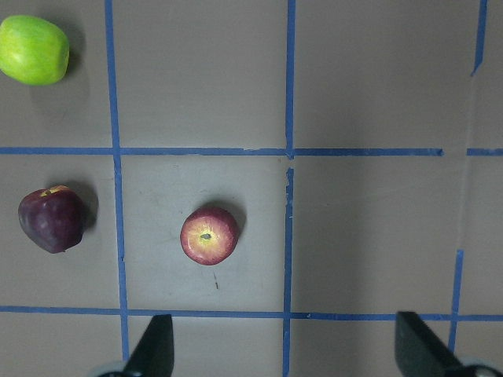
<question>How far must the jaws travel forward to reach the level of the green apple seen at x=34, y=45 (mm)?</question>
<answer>291</answer>
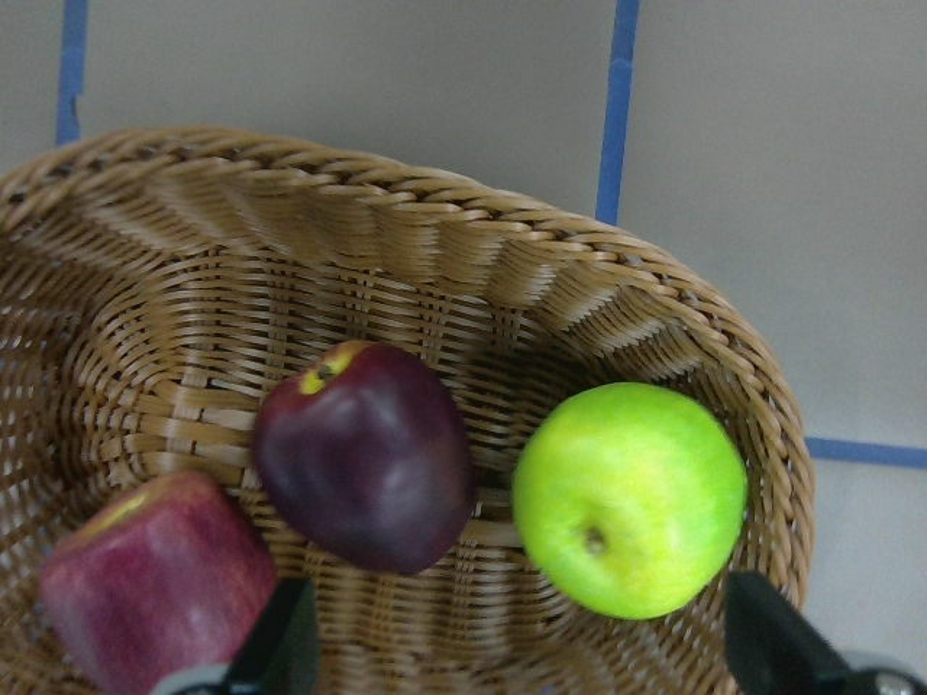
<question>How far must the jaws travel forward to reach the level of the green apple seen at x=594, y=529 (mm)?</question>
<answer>69</answer>
